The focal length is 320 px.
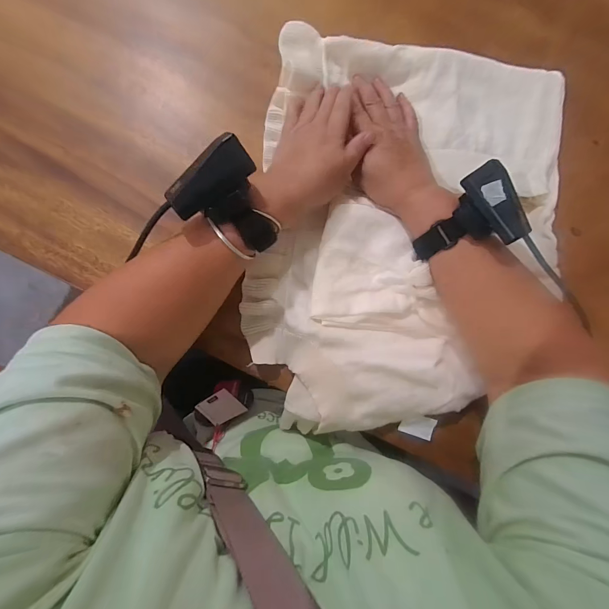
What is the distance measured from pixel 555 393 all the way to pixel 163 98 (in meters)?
0.460

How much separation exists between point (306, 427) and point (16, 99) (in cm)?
44.6

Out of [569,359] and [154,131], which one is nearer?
[569,359]

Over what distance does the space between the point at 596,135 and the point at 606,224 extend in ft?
0.363

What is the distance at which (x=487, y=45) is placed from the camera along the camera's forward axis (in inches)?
15.80

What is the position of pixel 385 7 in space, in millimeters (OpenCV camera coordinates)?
(98, -357, 387)

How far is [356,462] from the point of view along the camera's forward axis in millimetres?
286

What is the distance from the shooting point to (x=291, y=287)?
33.3 centimetres

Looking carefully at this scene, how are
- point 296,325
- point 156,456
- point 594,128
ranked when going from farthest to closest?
point 594,128 → point 296,325 → point 156,456

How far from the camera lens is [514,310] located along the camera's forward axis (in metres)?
0.269

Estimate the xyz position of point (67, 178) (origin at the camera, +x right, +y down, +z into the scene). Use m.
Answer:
(-0.241, -0.129, 0.329)

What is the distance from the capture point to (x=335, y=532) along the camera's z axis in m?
0.220

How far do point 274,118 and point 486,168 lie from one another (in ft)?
0.730

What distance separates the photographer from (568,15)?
0.393m

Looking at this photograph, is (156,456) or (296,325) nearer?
(156,456)

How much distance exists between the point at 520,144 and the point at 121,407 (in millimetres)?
460

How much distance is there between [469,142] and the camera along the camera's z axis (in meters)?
0.363

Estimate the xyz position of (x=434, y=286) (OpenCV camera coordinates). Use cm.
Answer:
(13.0, -1.8, 32.1)

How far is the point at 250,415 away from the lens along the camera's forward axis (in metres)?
0.372

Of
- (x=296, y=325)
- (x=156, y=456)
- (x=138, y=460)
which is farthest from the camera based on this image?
(x=296, y=325)

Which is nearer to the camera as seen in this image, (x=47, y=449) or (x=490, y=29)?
(x=47, y=449)

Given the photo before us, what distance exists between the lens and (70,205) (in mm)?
327

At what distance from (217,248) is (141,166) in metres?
0.172
